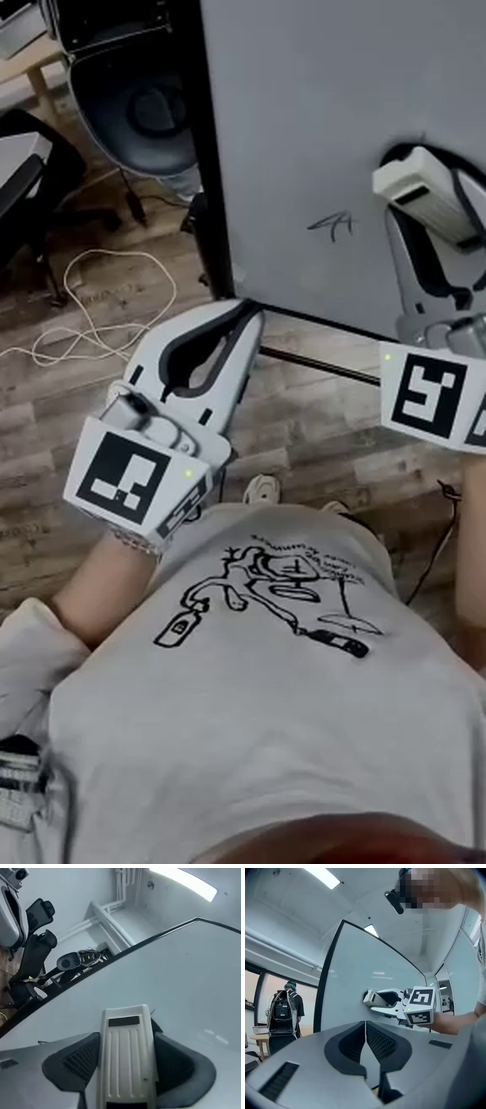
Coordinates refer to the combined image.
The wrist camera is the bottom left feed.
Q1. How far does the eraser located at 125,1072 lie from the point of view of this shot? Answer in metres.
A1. 0.07 m

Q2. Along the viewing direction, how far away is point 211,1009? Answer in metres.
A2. 0.10 m

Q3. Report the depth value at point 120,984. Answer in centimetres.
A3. 18 cm

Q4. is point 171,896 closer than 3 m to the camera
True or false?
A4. true

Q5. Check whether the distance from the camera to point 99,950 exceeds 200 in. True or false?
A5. false

